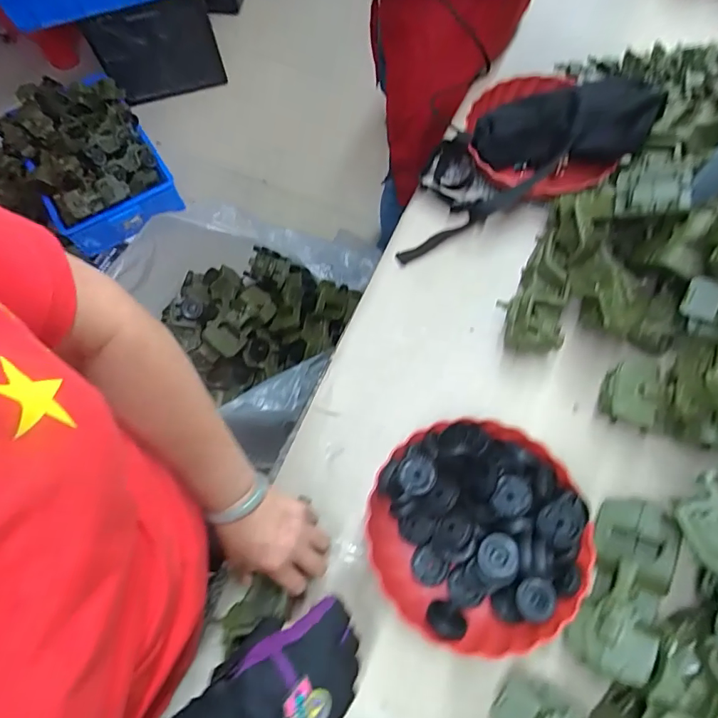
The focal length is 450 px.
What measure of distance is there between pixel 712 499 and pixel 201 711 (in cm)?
49.5

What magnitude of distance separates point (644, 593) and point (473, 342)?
350 millimetres

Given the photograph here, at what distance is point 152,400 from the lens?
1.128ft

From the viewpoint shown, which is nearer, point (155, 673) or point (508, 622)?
point (155, 673)

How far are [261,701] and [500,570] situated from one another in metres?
0.257

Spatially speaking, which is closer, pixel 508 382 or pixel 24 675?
pixel 24 675

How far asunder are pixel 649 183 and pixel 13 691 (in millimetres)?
666

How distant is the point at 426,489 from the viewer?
1.680 feet

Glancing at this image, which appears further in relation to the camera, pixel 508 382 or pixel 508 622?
pixel 508 382

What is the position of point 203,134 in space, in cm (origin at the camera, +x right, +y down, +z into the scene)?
(-67.1, -96.5, 194.5)

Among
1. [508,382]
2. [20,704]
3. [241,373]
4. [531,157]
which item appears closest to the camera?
[20,704]

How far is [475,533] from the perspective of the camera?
0.500 meters

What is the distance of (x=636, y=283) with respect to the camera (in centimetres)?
54.9

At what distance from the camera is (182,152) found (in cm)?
186.4

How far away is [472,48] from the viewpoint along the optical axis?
67.1 centimetres

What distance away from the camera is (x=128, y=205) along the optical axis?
156.2 cm

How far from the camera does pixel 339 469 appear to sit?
58.3 cm

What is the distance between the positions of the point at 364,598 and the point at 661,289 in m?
0.528

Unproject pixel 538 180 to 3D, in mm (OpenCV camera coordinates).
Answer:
(270, -268, 677)

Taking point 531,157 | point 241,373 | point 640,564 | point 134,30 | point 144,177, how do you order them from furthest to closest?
point 134,30 > point 144,177 > point 241,373 > point 531,157 > point 640,564

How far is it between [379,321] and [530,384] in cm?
22.5

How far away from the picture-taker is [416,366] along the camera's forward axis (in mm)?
631

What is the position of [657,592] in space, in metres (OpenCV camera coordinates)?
(0.313, 0.245, 0.474)
